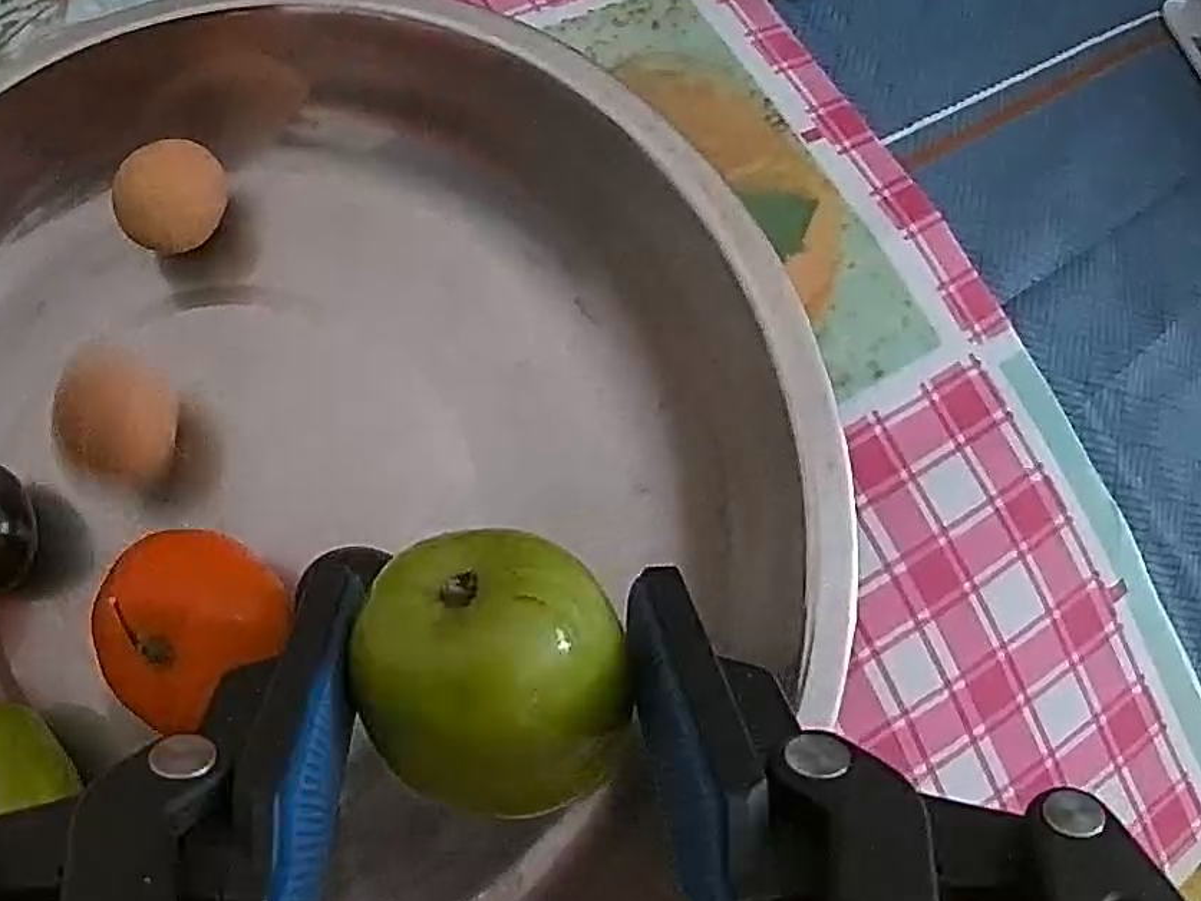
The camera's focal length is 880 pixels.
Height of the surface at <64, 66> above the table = 29 mm
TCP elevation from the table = 26 mm
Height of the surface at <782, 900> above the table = 83 mm
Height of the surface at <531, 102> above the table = 25 mm
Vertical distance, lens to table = 159 mm
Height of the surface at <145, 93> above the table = 17 mm
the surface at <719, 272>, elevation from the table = 29 mm
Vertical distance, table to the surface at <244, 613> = 26 mm
